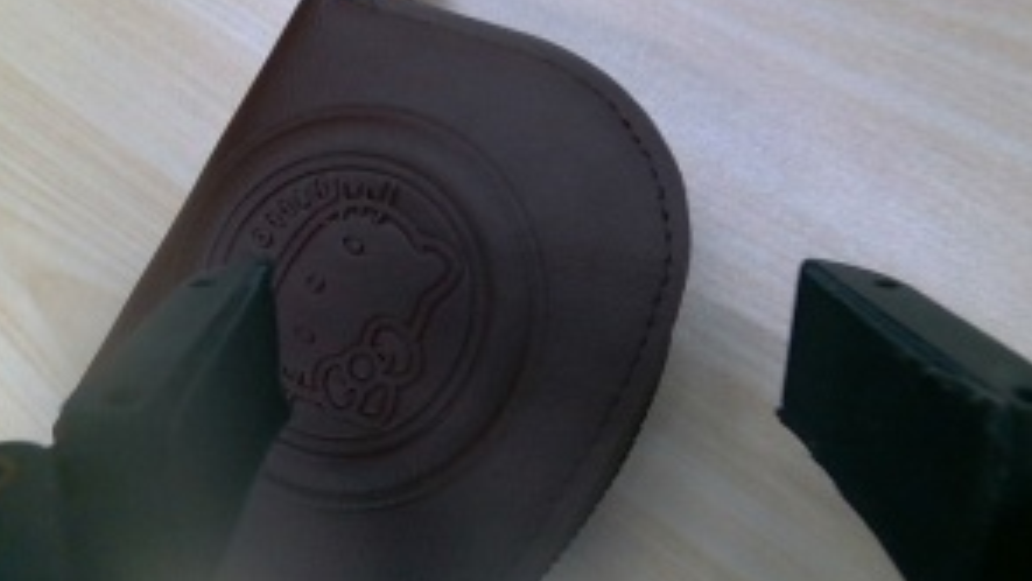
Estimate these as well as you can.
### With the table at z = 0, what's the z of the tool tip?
about 3.0 cm

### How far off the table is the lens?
about 14.1 cm

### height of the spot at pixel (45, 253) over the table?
about 0.0 cm

